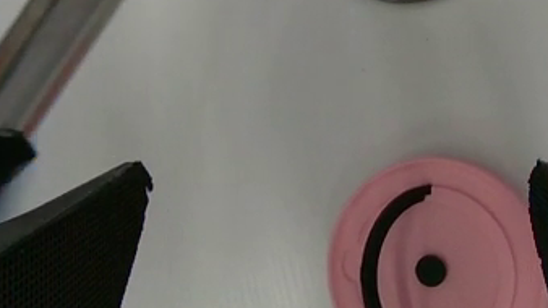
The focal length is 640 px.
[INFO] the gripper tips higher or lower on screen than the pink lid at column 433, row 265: higher
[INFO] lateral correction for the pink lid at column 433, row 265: right
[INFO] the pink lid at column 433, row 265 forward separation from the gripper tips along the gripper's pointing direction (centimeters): 6.3
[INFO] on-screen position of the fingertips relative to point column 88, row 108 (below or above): below
